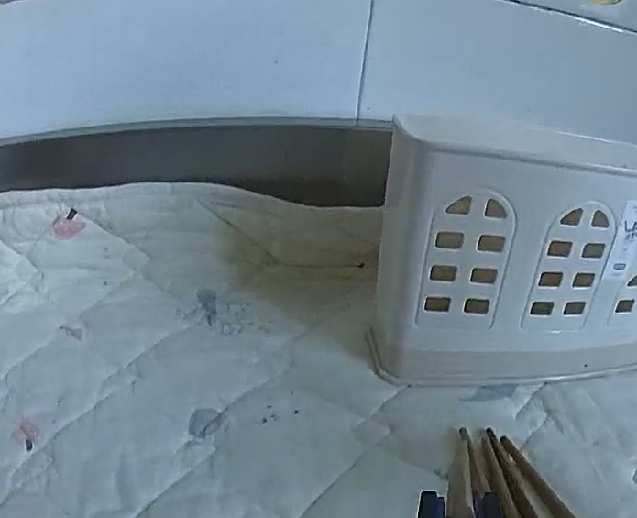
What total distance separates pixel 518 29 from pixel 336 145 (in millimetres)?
165

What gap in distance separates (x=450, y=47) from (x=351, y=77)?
7.7cm

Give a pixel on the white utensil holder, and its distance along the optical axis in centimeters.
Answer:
[532,269], 28.8 centimeters

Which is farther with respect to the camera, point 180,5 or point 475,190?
point 180,5

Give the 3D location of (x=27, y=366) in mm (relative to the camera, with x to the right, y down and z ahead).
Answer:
(-192, 57, 327)

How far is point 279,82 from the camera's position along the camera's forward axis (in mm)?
407

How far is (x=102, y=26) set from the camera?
37.3 cm

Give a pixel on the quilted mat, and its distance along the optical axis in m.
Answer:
(137, 435), 0.277 m

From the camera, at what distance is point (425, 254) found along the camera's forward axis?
0.939ft

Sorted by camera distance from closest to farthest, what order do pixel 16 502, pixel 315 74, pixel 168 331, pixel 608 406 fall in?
pixel 16 502 → pixel 608 406 → pixel 168 331 → pixel 315 74

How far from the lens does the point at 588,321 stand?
1.015 ft

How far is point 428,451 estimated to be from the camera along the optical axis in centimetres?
27.0

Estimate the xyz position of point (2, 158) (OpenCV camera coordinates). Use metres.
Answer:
(-0.252, -0.088, 0.391)

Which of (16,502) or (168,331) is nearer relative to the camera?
(16,502)

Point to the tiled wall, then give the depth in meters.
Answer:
(181, 3), 0.372 meters

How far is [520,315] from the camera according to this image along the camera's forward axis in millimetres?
302

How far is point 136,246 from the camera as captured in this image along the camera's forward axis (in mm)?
407

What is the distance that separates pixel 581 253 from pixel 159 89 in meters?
0.313

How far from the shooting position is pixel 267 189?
0.415 meters

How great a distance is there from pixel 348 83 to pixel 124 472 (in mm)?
301
